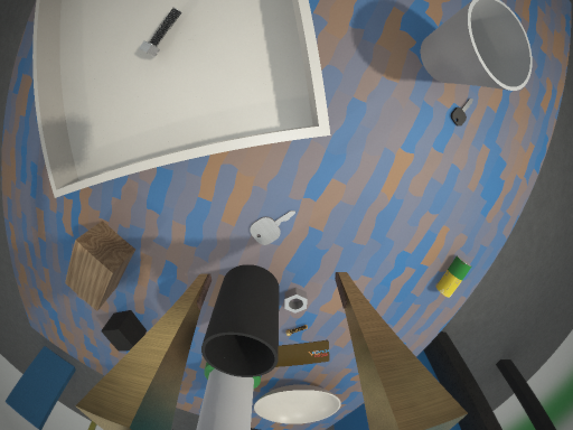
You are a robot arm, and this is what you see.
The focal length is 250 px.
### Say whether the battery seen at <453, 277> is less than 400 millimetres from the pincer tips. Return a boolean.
true

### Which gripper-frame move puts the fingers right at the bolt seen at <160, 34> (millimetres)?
left 106; up 198; forward 77

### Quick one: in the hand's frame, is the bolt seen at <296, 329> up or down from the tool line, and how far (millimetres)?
down 145

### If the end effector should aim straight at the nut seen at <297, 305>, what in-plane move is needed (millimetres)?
right 24; down 101

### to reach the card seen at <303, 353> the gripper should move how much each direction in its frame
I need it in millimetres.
right 36; down 204; forward 82

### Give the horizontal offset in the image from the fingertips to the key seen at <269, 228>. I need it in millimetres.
left 6

